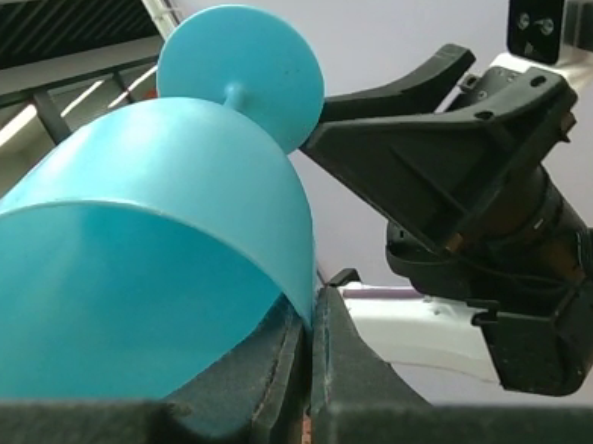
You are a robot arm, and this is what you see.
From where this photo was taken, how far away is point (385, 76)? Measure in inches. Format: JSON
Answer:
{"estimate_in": 29.6}
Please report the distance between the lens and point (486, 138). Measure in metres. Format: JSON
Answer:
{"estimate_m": 0.261}
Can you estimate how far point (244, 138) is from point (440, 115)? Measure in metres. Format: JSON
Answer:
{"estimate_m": 0.128}
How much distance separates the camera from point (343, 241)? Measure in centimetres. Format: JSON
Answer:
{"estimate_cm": 90.1}
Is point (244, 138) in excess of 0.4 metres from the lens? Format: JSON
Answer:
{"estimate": false}
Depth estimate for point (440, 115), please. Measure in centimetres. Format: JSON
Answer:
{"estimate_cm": 25.7}
